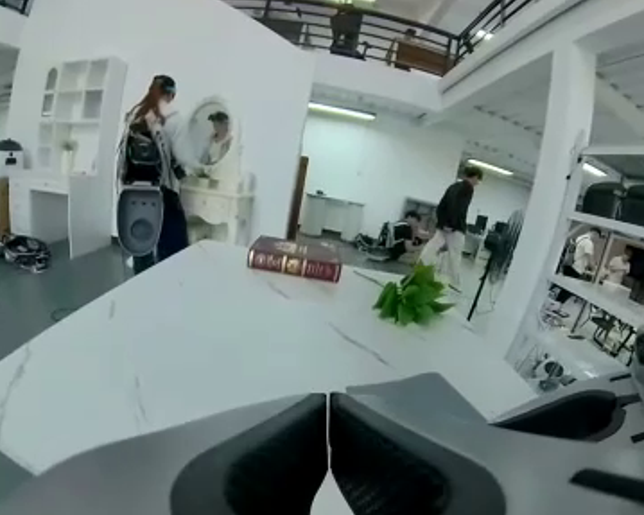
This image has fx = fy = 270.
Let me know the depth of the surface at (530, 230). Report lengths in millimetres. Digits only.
1666

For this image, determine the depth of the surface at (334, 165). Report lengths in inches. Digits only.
187.3

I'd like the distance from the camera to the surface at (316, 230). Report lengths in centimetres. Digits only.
507.7

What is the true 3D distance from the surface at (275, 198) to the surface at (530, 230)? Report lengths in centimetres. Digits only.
213.3

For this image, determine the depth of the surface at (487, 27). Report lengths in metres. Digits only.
2.800

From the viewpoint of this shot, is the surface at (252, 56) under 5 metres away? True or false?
True

